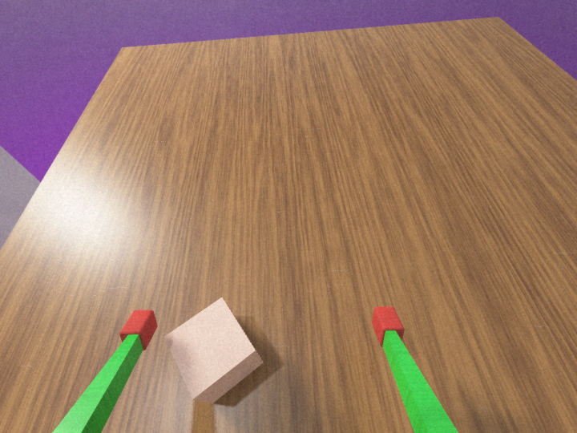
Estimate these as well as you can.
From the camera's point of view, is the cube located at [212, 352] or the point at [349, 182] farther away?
The point at [349, 182].
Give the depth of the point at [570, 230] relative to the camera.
21.0 cm.
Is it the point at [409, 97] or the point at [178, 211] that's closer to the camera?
The point at [178, 211].
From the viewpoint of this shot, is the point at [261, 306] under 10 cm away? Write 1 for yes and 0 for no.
0
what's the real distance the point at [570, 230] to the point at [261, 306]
23.0 cm.
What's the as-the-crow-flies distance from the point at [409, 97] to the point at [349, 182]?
14.7 cm.
